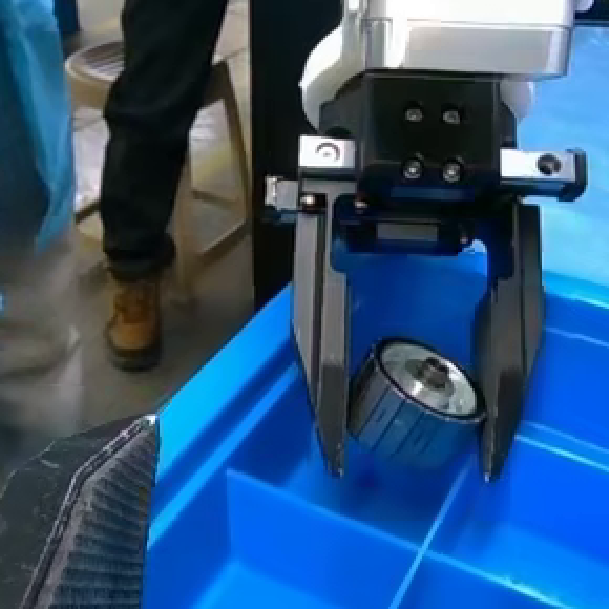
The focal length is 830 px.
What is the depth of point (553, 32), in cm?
18.3
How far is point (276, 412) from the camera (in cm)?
23.4
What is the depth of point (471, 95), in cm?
21.2
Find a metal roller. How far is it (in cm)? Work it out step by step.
Location: (416, 406)
Endpoints: (358, 374), (471, 440)
Span in the image = sqrt((471 - 358)**2 + (440 - 374)**2) = 131 px
Physical span ~ 3.5 cm
Depth = focal length * physical span / span in the image = 830 * 3.5 / 131 = 22.2 cm
